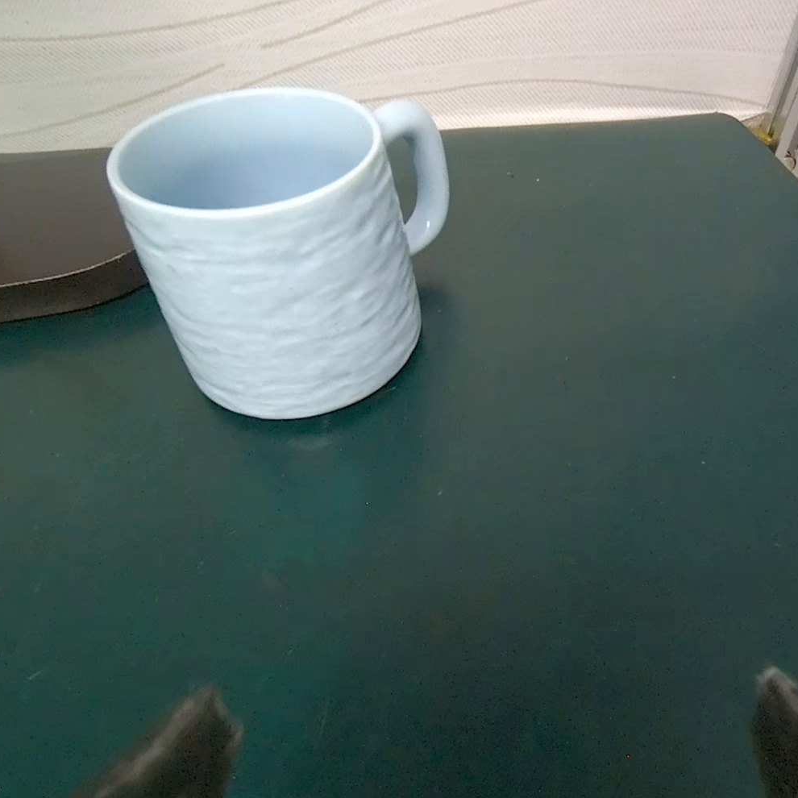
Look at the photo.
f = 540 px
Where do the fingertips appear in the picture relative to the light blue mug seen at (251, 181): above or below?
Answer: Below.
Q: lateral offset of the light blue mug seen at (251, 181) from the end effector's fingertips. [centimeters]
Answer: Left 9.8 cm.
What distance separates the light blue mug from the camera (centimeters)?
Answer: 22.8 cm.
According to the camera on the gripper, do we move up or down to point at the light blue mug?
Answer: Up.
